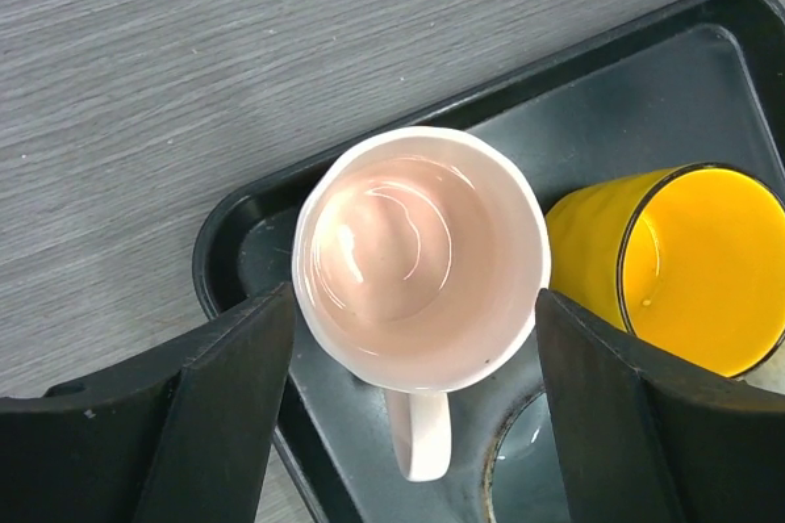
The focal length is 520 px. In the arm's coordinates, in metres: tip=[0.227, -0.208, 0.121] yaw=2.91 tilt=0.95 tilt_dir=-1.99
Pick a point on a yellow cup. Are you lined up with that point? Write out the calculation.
Yellow cup: at (681, 255)
Spot straight below the gripper: (361, 280)
Error right in the image ≈ 0.159 m
Error up in the image ≈ 0.013 m
Image right, in the arm's axes = (cos(yaw), sin(yaw)) = (cos(2.91), sin(2.91)) = (-0.973, 0.230)
Image up, in the arm's axes = (-sin(yaw), cos(yaw)) = (-0.230, -0.973)
Move = error right × image right + error up × image up = 0.159 × (-0.973, 0.230) + 0.013 × (-0.230, -0.973) = (-0.158, 0.024) m
Goal = tip + move = (0.227, -0.208) + (-0.158, 0.024) = (0.069, -0.184) m
Distance to move = √((-0.158)² + 0.024²) = 0.160 m
Lined up (within 0.02 m)? 0.160 ≥ 0.02, so no
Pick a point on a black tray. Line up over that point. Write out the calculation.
Black tray: at (702, 80)
Spot straight below the gripper: (361, 280)
Error right in the image ≈ 0.198 m
Error up in the image ≈ 0.115 m
Image right, in the arm's axes = (cos(yaw), sin(yaw)) = (cos(2.91), sin(2.91)) = (-0.973, 0.230)
Image up, in the arm's axes = (-sin(yaw), cos(yaw)) = (-0.230, -0.973)
Move = error right × image right + error up × image up = 0.198 × (-0.973, 0.230) + 0.115 × (-0.230, -0.973) = (-0.219, -0.066) m
Goal = tip + move = (0.227, -0.208) + (-0.219, -0.066) = (0.008, -0.274) m
Distance to move = √((-0.219)² + (-0.066)²) = 0.229 m
Lined up before the move (within 0.02 m)? 0.229 ≥ 0.02, so no
